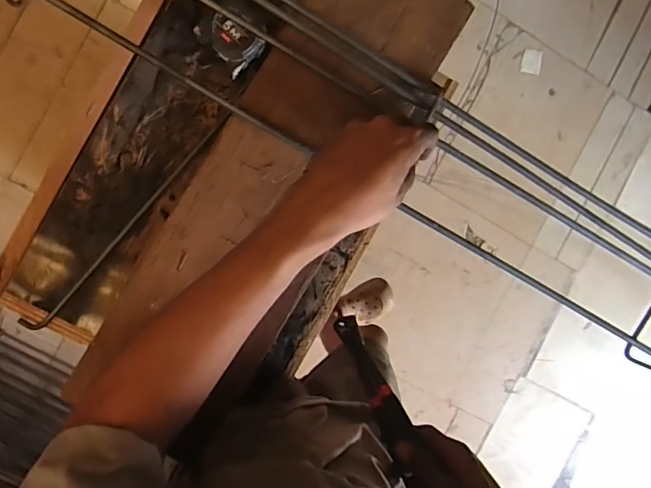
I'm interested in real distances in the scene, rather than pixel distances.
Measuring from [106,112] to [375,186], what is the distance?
33.8 cm

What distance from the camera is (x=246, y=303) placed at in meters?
0.318

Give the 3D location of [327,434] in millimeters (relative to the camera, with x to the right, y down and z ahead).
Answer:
(0, 209, 524)

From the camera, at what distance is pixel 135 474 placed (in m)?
0.265

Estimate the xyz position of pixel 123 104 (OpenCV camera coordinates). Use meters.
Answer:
(-0.227, -0.156, 0.496)

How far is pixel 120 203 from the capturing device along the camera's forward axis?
510mm

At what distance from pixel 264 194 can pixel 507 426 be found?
5.519 feet

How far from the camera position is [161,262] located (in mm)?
379

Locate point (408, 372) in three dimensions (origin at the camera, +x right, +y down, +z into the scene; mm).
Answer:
(272, 429, 1630)

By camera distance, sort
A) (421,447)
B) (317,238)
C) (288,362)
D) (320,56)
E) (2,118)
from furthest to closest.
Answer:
(2,118) → (288,362) → (421,447) → (320,56) → (317,238)

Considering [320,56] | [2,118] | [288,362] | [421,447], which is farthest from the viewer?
[2,118]

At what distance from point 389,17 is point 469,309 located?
4.570 feet

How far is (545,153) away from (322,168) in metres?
1.590

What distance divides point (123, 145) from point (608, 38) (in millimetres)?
1862

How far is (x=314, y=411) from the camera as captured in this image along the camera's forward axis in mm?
571

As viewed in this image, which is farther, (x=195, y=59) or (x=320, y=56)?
(x=195, y=59)

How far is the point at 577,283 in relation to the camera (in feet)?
5.966

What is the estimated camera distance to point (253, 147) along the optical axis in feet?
1.275

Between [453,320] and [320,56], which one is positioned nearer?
[320,56]

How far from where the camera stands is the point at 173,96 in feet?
1.665

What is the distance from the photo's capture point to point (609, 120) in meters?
1.745

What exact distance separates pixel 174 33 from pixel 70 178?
200mm

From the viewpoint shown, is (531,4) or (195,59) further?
(531,4)
